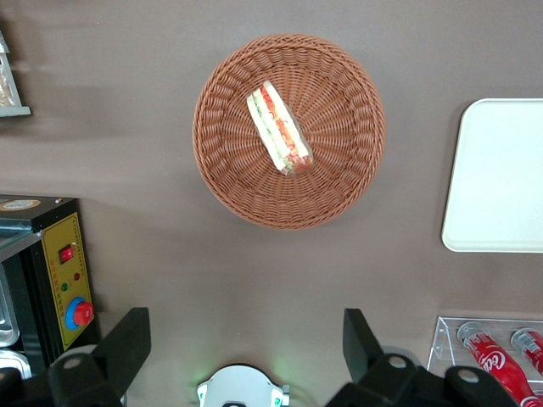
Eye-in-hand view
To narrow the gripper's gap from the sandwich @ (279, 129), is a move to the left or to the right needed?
right
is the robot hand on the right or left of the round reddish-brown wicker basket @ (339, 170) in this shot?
left
